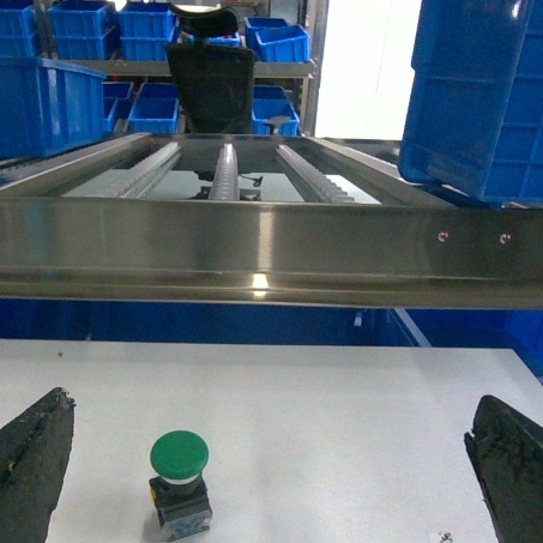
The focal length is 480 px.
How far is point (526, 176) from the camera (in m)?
0.40
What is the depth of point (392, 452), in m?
0.42
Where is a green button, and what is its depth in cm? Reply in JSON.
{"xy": [179, 452], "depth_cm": 31.5}
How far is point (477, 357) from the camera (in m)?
0.54
